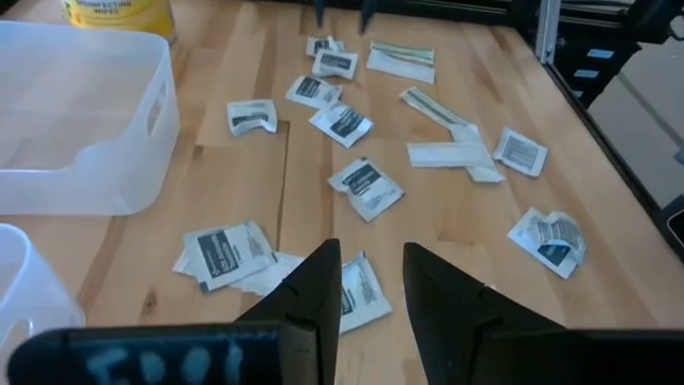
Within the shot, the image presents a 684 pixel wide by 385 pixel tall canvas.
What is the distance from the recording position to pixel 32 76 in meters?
0.324

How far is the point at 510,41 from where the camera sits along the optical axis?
1.786 ft

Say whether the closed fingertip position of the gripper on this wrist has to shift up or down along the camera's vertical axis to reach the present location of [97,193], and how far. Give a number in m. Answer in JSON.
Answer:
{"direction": "up", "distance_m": 0.021}

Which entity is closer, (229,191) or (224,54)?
(229,191)

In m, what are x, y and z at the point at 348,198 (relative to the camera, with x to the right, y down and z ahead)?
(0.004, 0.002, 0.313)

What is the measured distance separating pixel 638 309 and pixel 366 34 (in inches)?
17.60

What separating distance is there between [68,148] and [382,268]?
29.8 cm

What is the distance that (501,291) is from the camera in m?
0.273

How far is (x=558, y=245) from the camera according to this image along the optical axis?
301mm

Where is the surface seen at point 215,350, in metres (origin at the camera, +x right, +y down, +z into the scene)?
(-0.013, 0.016, 0.036)

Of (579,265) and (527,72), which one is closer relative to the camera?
(579,265)

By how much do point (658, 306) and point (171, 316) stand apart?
37.7 cm

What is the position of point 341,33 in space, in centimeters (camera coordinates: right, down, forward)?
(-0.5, -23.3, 49.6)

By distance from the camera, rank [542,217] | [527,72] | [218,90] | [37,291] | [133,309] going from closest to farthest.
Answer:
[37,291] < [133,309] < [542,217] < [218,90] < [527,72]

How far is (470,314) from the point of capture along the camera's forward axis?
0.064 m

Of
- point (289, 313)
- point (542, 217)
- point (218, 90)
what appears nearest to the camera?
point (289, 313)

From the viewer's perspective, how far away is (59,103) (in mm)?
341

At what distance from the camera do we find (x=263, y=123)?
354mm

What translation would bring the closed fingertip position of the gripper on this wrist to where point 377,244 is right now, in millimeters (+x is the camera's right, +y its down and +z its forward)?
(17, 21, 178)

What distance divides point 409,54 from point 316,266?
461mm

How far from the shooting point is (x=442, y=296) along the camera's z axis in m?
0.074

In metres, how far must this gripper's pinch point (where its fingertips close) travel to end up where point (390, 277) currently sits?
0.168

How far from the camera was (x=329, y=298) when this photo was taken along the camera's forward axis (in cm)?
7.2

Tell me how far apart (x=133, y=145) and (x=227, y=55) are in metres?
0.239

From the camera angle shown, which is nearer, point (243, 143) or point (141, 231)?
point (141, 231)

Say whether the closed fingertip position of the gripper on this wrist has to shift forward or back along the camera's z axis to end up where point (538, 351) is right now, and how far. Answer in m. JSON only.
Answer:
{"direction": "back", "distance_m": 0.065}

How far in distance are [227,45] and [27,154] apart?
0.809ft
